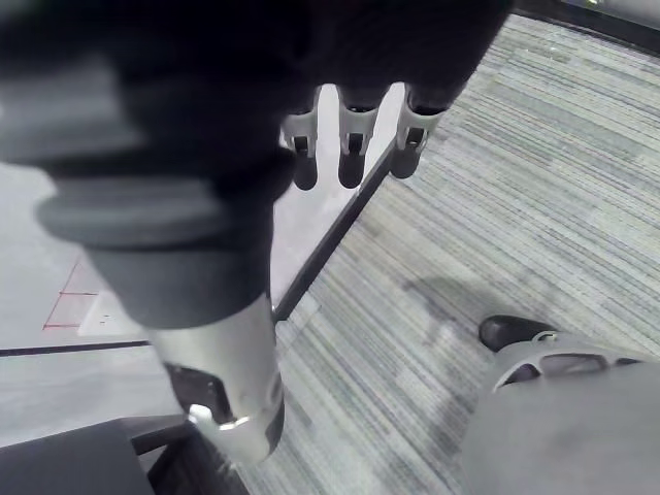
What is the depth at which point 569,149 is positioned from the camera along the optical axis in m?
0.537

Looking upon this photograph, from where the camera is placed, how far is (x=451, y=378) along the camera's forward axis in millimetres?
561

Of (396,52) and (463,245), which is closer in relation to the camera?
(396,52)

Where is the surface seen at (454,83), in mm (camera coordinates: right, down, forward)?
(31, -41, 72)

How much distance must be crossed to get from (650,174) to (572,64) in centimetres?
23.9

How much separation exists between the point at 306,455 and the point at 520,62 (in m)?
0.903

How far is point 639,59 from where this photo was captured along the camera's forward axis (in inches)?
20.02

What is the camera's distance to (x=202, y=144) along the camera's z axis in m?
0.043

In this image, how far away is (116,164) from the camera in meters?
0.043

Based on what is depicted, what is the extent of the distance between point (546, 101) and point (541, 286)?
0.338 m

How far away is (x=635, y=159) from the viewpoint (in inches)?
19.40

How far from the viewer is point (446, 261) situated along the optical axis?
0.600 m

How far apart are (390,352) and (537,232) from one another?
1.121 feet

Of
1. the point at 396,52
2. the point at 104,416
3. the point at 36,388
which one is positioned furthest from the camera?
the point at 104,416

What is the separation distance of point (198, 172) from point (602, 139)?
2.320ft

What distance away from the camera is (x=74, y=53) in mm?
43

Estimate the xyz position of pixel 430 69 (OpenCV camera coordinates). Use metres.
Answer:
(0.022, -0.037, 0.061)

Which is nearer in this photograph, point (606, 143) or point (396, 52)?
point (396, 52)

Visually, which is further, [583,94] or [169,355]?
[583,94]

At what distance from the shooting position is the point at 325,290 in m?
0.720

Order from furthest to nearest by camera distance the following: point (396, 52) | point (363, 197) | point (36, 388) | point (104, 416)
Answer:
point (363, 197)
point (104, 416)
point (36, 388)
point (396, 52)

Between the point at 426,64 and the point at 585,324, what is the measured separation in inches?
23.67

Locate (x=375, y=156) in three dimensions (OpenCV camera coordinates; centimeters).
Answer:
(11.6, -21.4, 65.3)
